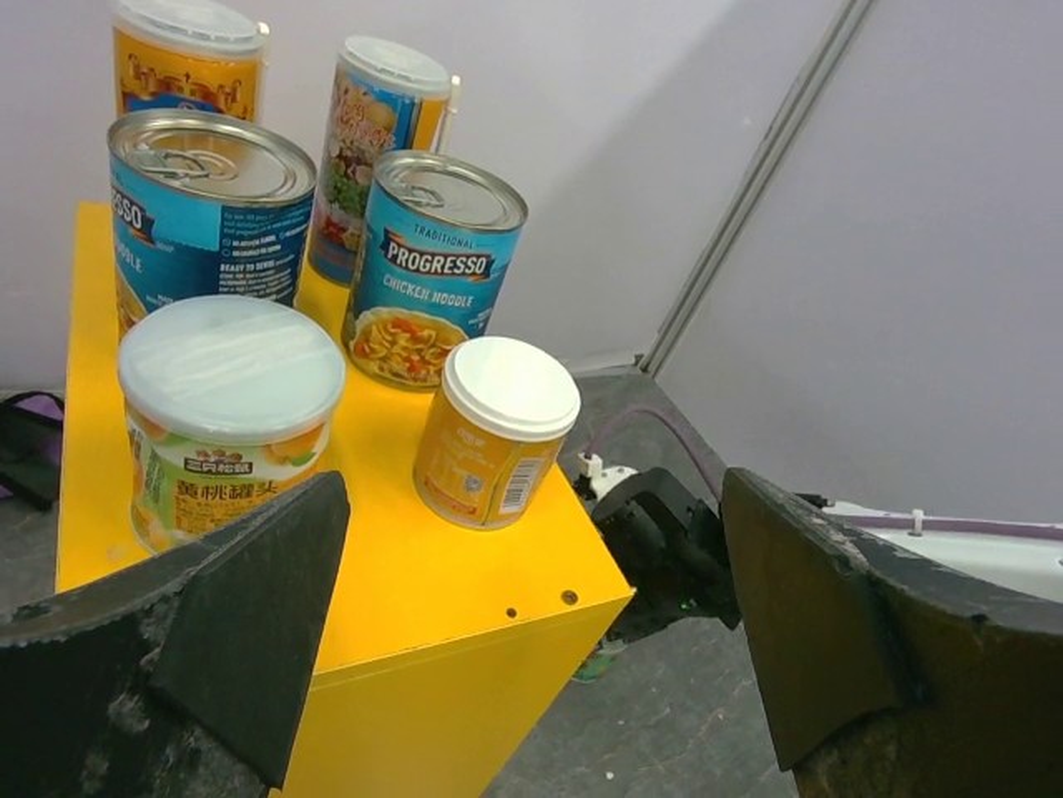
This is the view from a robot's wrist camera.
Need to know how long the yellow can at pixel x=504, y=411 is before moving on. Measure in cm. Answer: Around 9.3 cm
The yellow can at pixel x=504, y=411 less wide than 9.8 cm? Answer: Yes
Quick one: depth of the white lid at pixel x=223, y=369? Measure in cm. Answer: Around 22.4 cm
